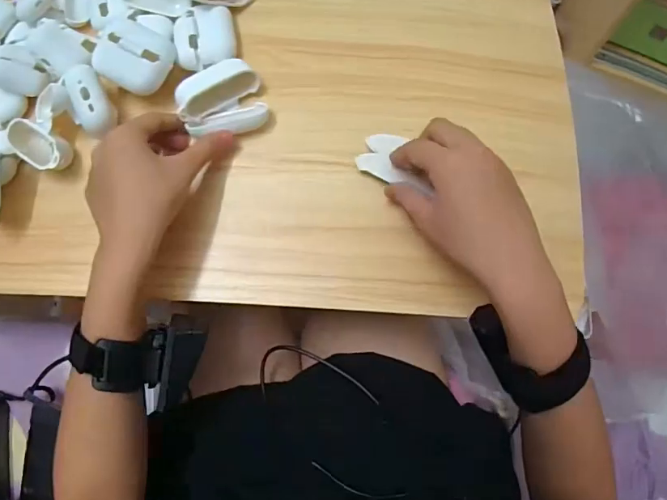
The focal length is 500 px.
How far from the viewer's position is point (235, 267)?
368 millimetres

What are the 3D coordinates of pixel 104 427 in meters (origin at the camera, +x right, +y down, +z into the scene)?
(-0.150, 0.114, 0.287)

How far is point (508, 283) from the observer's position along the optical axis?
281mm

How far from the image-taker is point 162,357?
323mm

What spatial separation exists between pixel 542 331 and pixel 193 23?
1.154 ft

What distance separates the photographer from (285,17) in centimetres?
41.5

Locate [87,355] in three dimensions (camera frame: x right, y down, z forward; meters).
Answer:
(-0.156, 0.063, 0.284)

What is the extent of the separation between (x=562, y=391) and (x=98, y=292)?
31.1cm

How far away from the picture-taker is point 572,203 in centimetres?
39.2

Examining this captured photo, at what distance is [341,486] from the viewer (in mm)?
391

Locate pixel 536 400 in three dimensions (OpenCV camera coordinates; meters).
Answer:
(0.137, 0.094, 0.300)

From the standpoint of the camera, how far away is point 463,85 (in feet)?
1.333

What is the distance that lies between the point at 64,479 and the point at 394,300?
10.72 inches

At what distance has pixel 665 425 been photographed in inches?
20.64

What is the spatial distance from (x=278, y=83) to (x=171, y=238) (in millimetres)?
156

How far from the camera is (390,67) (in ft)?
1.330
